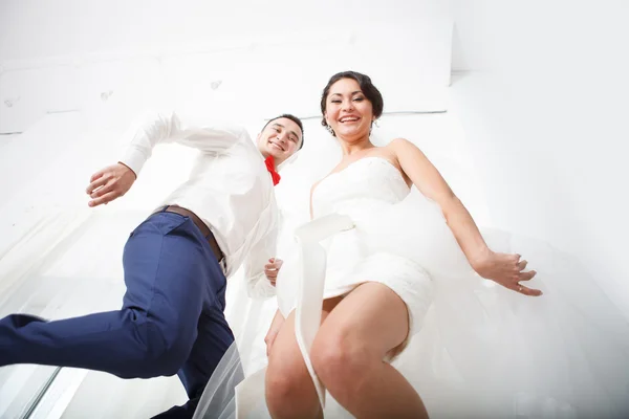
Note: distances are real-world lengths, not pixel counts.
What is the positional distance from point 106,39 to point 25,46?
17.6 inches

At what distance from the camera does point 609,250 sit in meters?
1.03

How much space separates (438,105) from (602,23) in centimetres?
94

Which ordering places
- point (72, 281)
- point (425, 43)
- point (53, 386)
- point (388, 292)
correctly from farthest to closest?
point (425, 43)
point (72, 281)
point (53, 386)
point (388, 292)

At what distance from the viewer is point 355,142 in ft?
4.42

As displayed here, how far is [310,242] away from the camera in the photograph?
817mm

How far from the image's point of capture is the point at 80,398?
3.61 ft

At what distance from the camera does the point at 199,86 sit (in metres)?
2.32

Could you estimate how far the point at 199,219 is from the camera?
3.57 feet

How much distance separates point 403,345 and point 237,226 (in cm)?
57

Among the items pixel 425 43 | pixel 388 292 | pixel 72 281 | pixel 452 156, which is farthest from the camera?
pixel 425 43

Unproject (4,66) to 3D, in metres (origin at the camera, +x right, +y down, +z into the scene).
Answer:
(-1.78, -0.82, 2.29)

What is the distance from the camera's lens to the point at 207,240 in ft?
3.51

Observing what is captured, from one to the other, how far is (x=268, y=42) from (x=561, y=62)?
4.77ft

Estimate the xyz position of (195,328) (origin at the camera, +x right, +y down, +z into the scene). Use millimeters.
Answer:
(-260, 260, 875)

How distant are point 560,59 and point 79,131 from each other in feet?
7.73

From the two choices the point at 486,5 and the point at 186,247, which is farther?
the point at 486,5

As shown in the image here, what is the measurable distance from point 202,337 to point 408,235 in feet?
1.94

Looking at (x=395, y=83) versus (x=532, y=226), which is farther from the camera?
(x=395, y=83)

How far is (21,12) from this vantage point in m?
2.05

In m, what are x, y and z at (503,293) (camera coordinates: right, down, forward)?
(0.41, 0.18, 0.88)

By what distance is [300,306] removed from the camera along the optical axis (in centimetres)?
72

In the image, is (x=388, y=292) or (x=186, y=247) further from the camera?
(x=186, y=247)
